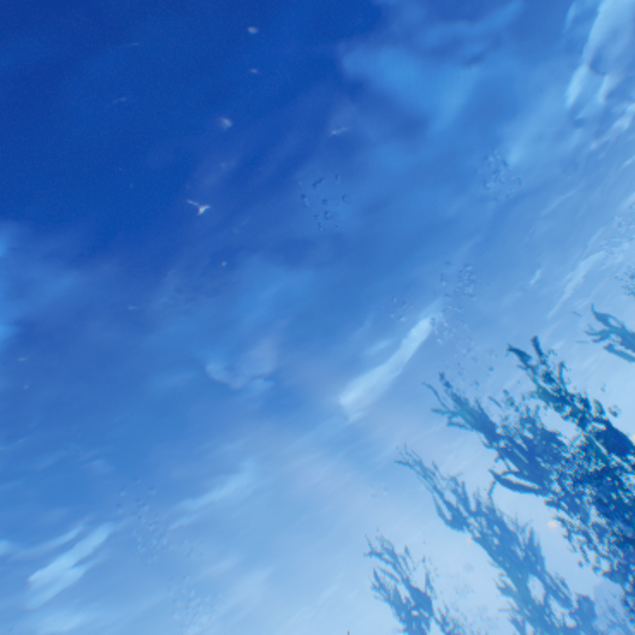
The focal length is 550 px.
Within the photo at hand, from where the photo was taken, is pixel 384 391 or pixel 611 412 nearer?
pixel 384 391

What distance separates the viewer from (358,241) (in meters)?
12.7

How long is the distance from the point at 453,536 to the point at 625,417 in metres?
32.2

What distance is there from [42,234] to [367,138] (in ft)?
19.2

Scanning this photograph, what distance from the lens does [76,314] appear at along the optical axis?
9.91 meters

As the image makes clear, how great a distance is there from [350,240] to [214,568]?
54.6 ft

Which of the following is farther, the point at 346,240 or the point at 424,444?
the point at 424,444

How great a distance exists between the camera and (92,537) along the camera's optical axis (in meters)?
16.2

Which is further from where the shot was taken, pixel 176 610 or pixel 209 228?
pixel 176 610

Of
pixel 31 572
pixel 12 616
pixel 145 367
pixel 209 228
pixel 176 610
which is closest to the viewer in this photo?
pixel 209 228

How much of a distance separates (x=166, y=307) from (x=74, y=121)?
4348 mm

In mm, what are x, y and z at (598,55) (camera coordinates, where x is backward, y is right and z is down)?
(-12204, 6812, -6331)

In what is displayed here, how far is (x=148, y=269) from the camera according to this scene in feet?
32.8

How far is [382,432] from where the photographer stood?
23117mm

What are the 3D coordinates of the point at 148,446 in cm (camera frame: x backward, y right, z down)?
(-1432, -406, 305)

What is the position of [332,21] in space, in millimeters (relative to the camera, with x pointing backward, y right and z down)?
(-8055, 239, -4615)

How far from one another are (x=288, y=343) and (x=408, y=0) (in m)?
8.54

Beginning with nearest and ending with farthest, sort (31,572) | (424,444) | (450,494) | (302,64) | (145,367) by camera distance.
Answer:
(302,64) < (145,367) < (31,572) < (424,444) < (450,494)

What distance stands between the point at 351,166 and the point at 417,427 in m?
16.9

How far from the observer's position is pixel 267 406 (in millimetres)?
16148

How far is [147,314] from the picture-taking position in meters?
10.8

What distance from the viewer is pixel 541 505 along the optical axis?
43471 millimetres

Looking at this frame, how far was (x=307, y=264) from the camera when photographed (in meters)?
12.3
